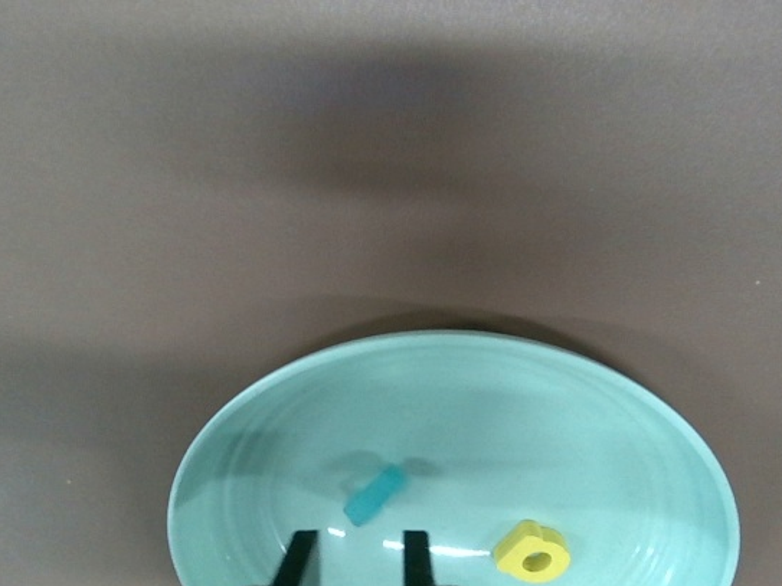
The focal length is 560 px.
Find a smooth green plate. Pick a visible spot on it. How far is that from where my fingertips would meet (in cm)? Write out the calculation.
Where the fingertips would meet: at (358, 562), depth ≈ 16.4 cm
Smooth green plate: at (506, 428), depth ≈ 19.0 cm
Forward = object depth − fingertip depth = 19.0 − 16.4 = 2.6 cm
Right of the fingertips ≈ 4.9 cm
Down from the fingertips ≈ -3.6 cm
Straight-line distance = √(forward² + right² + down²) = √(2.6² + 4.9² + (-3.6)²) = 6.6 cm
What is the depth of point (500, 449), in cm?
19.5
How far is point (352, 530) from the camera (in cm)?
22.1
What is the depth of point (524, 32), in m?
0.136
